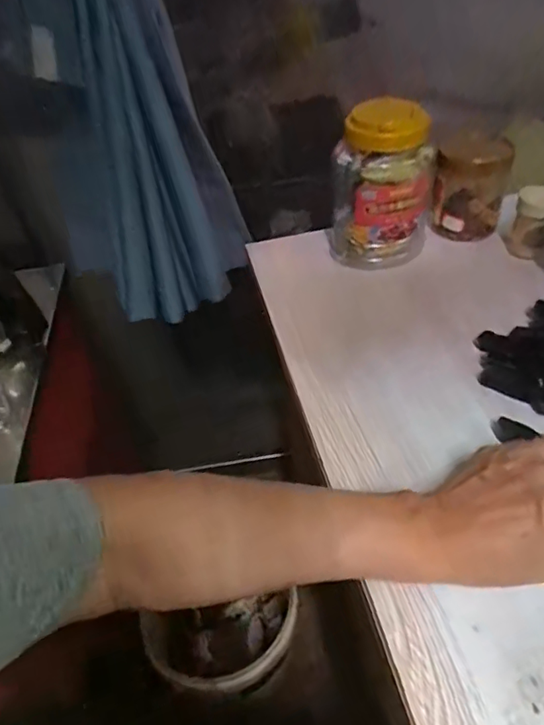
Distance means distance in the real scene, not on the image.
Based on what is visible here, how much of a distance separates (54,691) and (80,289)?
1.854 feet

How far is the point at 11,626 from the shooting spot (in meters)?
0.258

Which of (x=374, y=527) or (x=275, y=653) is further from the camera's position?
(x=275, y=653)

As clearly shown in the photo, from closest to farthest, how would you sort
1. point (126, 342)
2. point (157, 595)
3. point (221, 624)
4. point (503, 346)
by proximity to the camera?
point (157, 595)
point (503, 346)
point (126, 342)
point (221, 624)

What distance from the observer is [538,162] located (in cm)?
118.6

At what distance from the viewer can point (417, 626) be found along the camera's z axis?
34.3cm

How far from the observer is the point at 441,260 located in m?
0.619

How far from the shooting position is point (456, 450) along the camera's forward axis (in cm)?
45.1

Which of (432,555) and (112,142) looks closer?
(432,555)

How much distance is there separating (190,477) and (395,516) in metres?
0.138

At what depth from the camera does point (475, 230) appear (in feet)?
2.136

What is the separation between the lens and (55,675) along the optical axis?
739mm

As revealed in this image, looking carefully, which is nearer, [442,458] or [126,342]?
[442,458]

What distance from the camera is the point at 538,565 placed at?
0.325 m

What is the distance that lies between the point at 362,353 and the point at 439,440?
12.4 cm

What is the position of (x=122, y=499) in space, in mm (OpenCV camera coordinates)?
(-96, 88, 337)

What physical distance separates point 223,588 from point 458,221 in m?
0.535

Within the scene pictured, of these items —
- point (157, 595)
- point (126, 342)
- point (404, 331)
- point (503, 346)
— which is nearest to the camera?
point (157, 595)

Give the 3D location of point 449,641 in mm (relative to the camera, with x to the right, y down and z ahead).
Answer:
(113, 179, 336)

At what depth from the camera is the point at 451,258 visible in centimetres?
61.9

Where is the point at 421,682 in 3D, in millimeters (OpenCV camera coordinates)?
(91, 196, 320)

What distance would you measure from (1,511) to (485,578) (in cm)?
28.9

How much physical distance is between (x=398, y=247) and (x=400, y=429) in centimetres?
24.7
